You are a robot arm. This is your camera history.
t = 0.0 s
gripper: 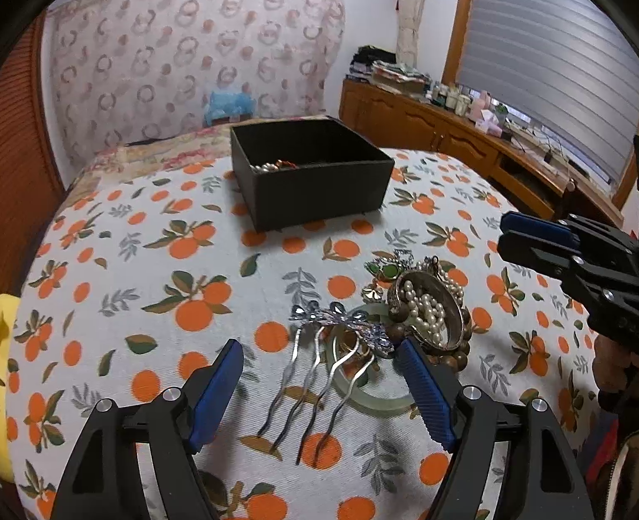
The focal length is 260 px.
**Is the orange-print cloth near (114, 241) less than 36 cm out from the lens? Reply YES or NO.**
YES

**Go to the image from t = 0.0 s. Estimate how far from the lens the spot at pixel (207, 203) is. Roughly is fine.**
About 23 cm

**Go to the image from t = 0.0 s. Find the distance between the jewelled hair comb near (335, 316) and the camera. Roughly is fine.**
About 15 cm

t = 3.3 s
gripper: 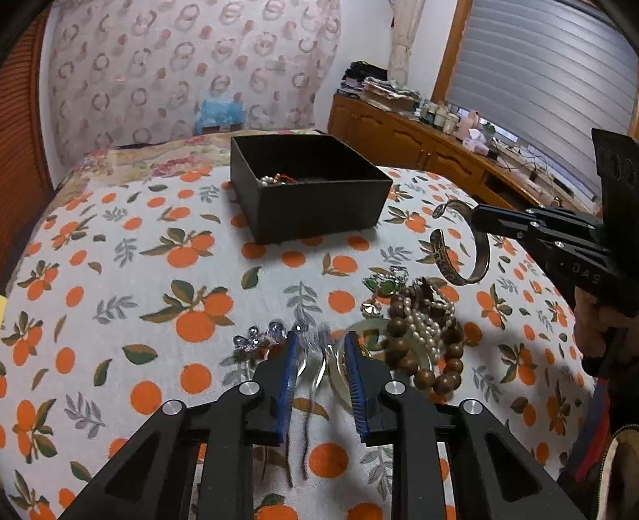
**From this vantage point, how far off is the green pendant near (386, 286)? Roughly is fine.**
About 21 cm

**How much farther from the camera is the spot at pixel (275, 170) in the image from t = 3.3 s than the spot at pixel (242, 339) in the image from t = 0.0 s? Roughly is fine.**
15 cm

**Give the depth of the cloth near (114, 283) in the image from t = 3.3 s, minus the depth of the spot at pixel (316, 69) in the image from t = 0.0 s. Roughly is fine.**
-152 cm

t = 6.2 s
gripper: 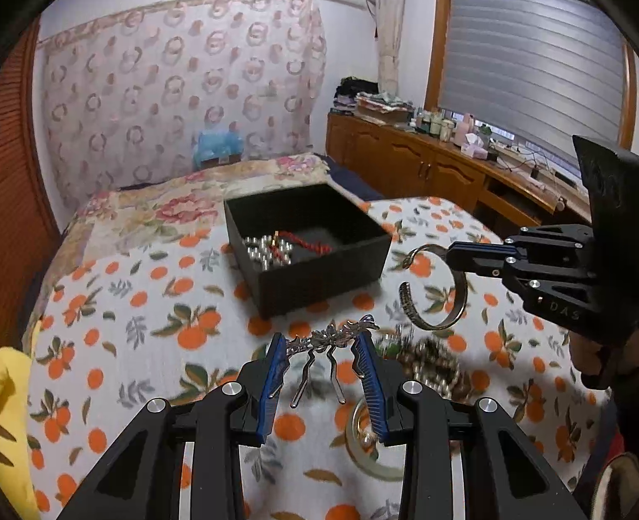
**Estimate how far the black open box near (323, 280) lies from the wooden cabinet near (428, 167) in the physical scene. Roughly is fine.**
About 145 cm

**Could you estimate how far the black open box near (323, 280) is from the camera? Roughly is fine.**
About 22 cm

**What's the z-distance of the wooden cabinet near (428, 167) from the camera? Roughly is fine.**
About 138 cm

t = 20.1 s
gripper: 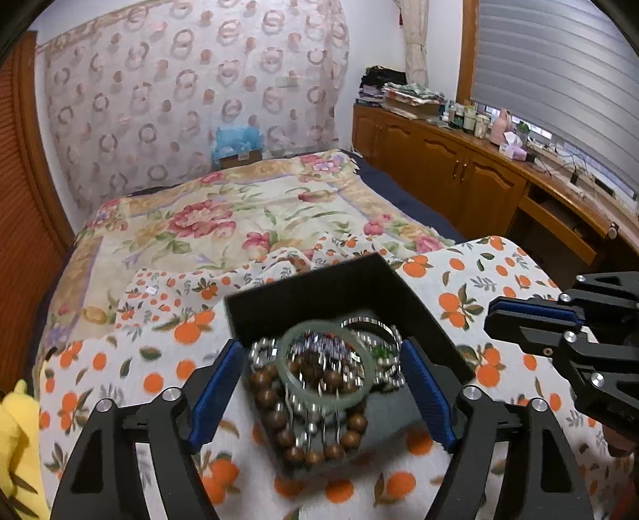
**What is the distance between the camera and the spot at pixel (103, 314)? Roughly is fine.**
About 50 cm

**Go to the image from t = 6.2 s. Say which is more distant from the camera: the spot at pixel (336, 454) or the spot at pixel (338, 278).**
The spot at pixel (338, 278)

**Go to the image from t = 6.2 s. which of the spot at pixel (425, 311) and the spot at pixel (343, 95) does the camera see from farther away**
The spot at pixel (343, 95)

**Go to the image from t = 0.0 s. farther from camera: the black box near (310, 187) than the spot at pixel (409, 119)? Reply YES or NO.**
NO

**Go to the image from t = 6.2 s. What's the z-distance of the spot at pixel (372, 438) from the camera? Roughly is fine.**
About 14 cm

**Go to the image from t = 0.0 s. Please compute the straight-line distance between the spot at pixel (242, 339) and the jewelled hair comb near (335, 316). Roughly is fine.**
About 6 cm

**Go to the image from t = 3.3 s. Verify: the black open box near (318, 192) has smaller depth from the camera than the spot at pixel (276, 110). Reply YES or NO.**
YES

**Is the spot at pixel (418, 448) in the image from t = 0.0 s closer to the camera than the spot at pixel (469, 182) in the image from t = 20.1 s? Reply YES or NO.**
YES

